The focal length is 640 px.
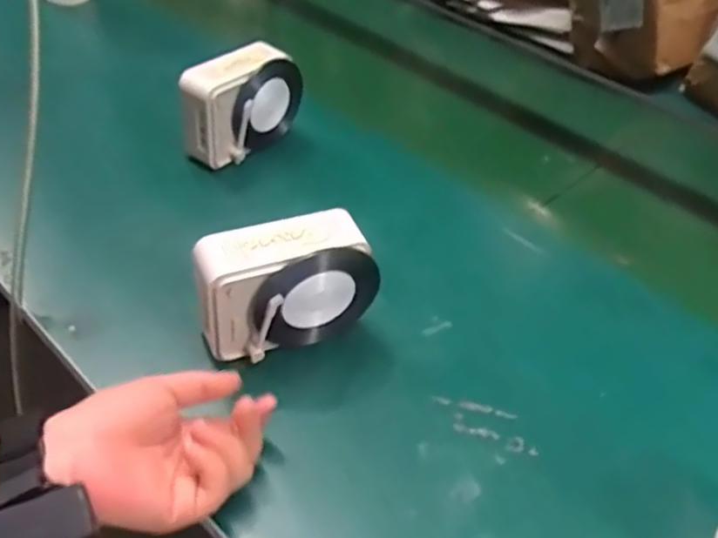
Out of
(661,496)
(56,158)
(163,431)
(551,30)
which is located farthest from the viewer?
(551,30)

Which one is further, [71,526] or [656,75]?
[656,75]

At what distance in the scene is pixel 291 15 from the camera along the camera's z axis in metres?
1.22

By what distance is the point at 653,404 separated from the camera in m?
0.52

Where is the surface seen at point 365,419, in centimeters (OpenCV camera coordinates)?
(0.5, 11.2, 48.2)

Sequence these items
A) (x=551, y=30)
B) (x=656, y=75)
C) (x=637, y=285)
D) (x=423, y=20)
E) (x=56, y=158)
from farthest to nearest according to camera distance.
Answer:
(x=423, y=20) > (x=551, y=30) > (x=656, y=75) > (x=56, y=158) > (x=637, y=285)

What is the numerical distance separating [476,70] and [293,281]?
3.411 feet

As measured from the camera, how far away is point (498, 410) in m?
0.50

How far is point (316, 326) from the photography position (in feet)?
1.67

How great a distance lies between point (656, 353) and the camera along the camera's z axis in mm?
546

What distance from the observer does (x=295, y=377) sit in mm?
500

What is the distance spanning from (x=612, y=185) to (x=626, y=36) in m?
0.22

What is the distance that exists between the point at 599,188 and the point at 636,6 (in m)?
0.26

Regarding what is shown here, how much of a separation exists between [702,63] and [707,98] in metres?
0.05

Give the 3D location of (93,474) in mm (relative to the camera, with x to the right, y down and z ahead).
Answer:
(-142, 109, 344)

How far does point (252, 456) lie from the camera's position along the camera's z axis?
1.387 feet

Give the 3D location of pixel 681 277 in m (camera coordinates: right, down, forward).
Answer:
(0.472, 0.012, 0.943)

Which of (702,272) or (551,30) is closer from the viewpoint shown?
(702,272)

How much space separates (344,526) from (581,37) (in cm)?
82.4

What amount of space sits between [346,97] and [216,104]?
733 millimetres

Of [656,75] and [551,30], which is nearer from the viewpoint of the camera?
[656,75]

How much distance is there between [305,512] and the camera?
42.8cm

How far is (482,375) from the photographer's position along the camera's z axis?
52.0 centimetres
